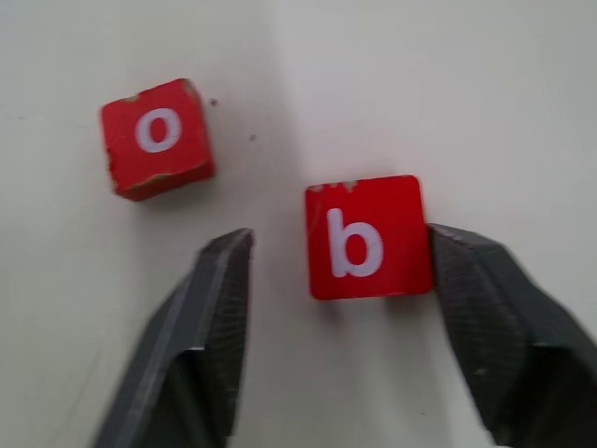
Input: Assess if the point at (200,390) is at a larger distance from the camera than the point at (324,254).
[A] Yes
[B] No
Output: B
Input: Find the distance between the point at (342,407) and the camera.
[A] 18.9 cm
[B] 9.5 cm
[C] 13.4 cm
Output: B
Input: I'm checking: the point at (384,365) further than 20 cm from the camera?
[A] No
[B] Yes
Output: A
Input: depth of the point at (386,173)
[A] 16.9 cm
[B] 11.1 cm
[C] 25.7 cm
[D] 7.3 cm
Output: B
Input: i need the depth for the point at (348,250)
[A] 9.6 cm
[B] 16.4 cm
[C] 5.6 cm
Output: A
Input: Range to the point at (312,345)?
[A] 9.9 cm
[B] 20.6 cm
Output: A
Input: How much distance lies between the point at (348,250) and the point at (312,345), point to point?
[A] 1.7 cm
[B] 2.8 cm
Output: B
